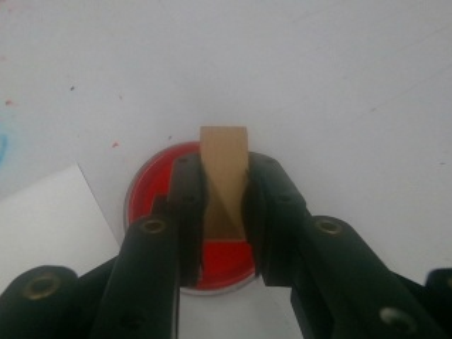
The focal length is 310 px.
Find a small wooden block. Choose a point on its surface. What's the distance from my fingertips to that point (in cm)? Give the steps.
Where the fingertips would meet: pixel (222, 188), depth ≈ 11.2 cm
Small wooden block: pixel (224, 139), depth ≈ 9.9 cm
Forward = object depth − fingertip depth = 9.9 − 11.2 = -1.3 cm
Right of the fingertips ≈ 0.0 cm
Down from the fingertips ≈ -1.6 cm
Distance = √(forward² + right² + down²) = √((-1.3)² + 0.0² + (-1.6)²) = 2.1 cm
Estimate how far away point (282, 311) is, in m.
0.15
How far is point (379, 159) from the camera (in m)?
0.19
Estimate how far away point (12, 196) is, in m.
0.17
